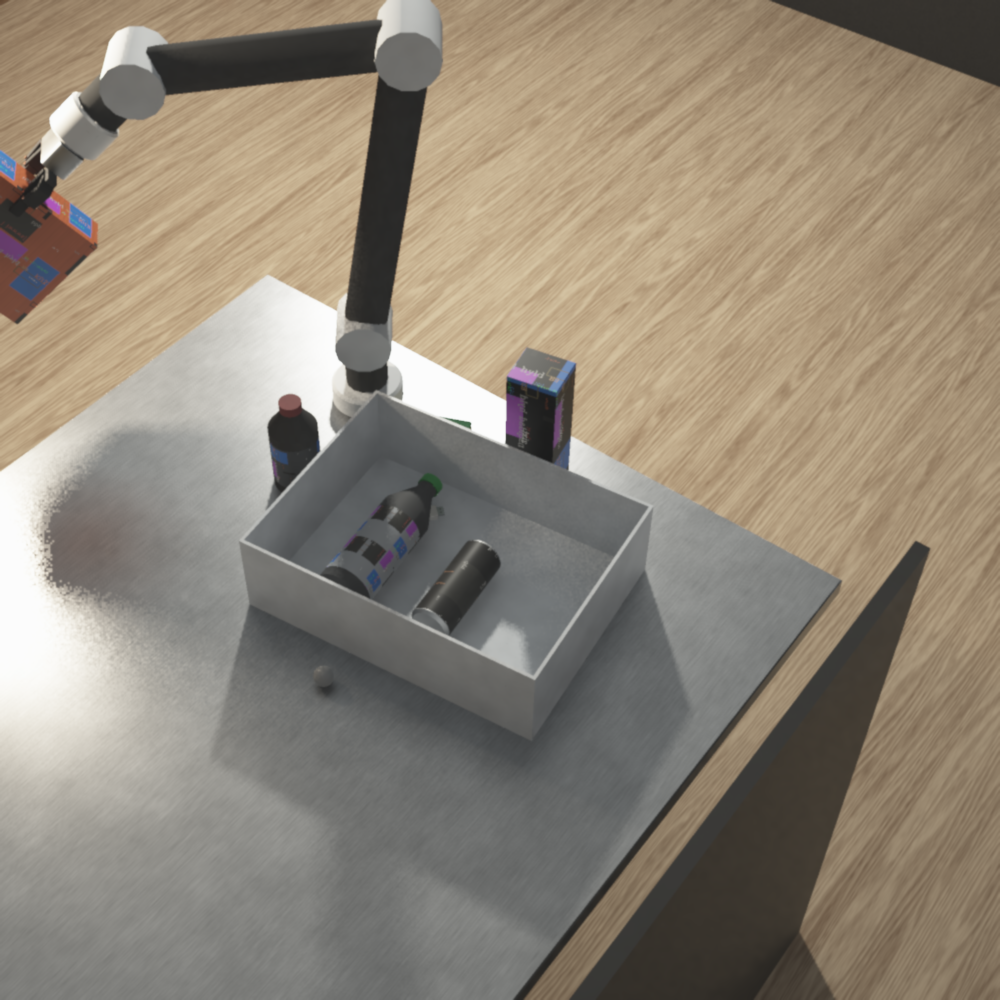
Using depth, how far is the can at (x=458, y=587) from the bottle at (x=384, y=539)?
0.11 m.
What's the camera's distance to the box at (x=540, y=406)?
1.90 m.
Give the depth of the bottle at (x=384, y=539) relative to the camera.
1.89 m.
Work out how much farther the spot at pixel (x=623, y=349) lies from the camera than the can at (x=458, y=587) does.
1.66 m.
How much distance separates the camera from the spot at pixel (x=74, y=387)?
3.41 m.
